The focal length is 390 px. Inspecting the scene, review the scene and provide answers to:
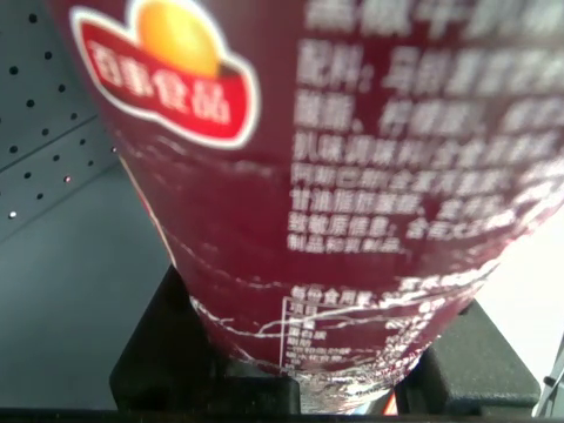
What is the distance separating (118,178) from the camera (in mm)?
369

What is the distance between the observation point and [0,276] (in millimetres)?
297

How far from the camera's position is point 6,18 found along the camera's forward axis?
0.229m

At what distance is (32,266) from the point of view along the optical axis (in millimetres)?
315

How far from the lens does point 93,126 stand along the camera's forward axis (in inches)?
12.65

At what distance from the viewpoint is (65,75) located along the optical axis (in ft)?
0.916

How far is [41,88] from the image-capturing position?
269 millimetres
